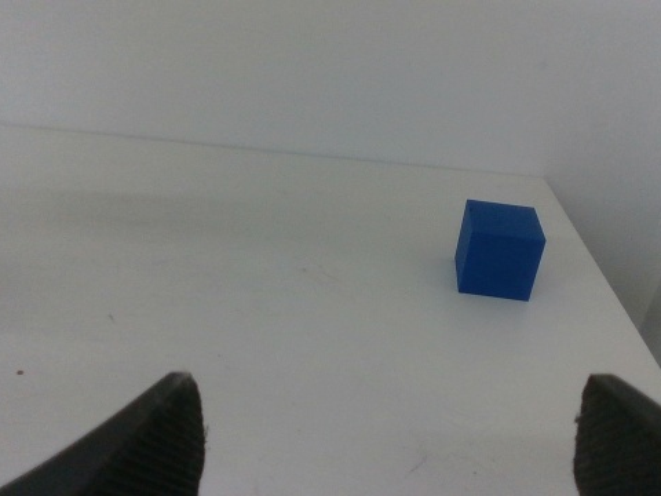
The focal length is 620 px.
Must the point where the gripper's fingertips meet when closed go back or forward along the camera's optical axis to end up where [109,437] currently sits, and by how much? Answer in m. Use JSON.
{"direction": "back", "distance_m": 0.028}

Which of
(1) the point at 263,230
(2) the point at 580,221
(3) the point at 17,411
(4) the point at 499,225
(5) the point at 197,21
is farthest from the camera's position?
(2) the point at 580,221

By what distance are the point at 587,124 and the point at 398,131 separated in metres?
0.19

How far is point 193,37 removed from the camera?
60.6 centimetres

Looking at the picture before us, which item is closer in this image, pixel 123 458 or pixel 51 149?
pixel 123 458

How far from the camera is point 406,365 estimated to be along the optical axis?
14.84 inches

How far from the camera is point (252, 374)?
357 mm

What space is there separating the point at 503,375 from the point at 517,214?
0.431ft

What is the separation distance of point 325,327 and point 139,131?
36.0 centimetres

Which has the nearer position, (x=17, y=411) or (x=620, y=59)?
(x=17, y=411)

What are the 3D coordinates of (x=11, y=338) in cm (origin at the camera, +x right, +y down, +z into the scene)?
(-18.2, 5.1, 36.7)

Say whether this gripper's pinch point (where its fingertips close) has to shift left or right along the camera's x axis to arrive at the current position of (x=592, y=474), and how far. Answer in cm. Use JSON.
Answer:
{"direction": "right", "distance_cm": 3.4}

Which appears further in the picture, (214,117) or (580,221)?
(580,221)

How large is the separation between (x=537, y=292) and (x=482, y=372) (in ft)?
0.37

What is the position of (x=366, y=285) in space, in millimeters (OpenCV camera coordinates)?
(26, 27, 448)

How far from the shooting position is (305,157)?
644 millimetres

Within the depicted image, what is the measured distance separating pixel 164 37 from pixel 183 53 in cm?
2.2

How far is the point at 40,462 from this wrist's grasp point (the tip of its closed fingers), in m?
0.24

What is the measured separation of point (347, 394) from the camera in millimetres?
350

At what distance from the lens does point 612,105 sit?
62.2 centimetres

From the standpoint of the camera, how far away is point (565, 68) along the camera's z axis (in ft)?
1.99

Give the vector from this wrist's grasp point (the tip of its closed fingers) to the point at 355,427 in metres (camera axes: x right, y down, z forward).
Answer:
(0.001, 0.064, 0.212)

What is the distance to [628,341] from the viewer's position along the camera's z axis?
42.2cm

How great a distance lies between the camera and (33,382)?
1.109 feet

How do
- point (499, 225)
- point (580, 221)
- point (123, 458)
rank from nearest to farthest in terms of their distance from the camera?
point (123, 458), point (499, 225), point (580, 221)

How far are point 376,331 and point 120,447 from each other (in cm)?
32.2

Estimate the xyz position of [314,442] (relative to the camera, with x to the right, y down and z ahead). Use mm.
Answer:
(-8, 99, 319)
